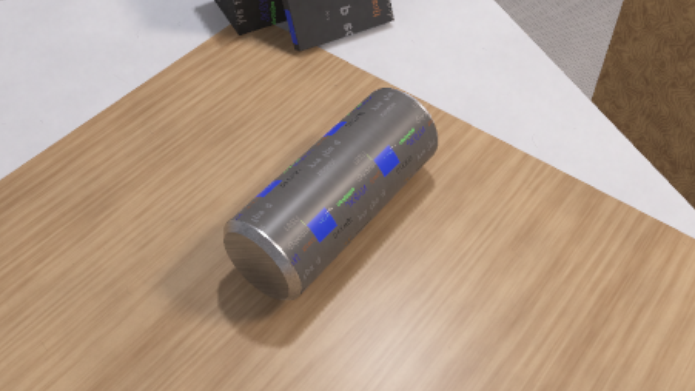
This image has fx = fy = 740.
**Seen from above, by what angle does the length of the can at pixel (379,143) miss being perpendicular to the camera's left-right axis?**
38°

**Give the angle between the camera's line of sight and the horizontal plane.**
50°

